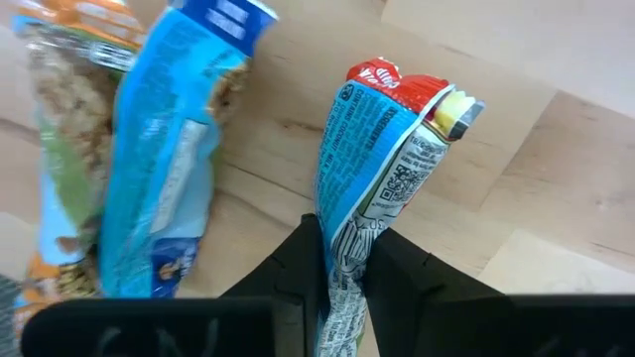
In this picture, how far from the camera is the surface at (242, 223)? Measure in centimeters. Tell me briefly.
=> Close to 13 centimeters.
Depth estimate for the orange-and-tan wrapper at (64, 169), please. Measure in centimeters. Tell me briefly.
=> 10 centimeters.
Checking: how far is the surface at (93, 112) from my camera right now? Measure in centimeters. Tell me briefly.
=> Close to 10 centimeters.
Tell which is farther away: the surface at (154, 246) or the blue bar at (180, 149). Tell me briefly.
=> Looks like the surface at (154, 246).
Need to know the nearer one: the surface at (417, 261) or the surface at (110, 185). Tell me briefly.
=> The surface at (417, 261), it seems.
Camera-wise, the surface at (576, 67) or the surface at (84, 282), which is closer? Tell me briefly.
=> The surface at (576, 67) is closest.
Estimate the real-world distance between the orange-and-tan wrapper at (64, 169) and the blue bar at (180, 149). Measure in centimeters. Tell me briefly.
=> The distance is about 4 centimeters.
